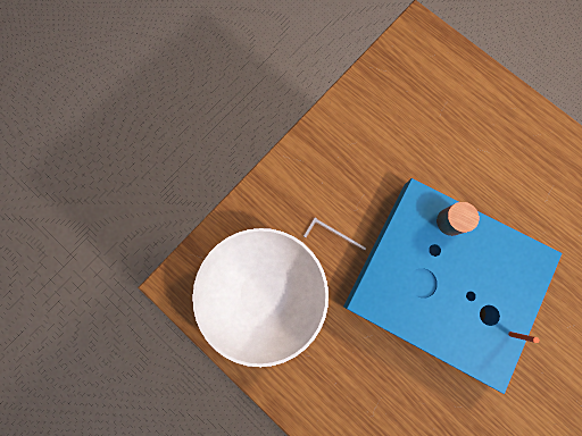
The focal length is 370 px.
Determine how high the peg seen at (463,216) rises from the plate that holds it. 3 centimeters
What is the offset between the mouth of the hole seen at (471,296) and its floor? 2 centimeters
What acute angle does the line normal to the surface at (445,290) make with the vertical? 0 degrees
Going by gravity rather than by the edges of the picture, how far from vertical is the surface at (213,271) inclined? 25 degrees
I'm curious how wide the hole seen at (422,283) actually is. 3 centimeters
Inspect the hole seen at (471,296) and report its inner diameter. 1 centimeter
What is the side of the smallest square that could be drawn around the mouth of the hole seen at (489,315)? 2 centimeters
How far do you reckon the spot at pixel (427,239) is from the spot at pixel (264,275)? 19 centimeters
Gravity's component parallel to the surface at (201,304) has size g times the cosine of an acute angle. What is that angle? 18 degrees
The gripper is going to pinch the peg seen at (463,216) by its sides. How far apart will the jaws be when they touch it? 3 centimeters
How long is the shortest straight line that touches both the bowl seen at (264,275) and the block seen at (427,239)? 3 centimeters
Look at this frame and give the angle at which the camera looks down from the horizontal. 80 degrees
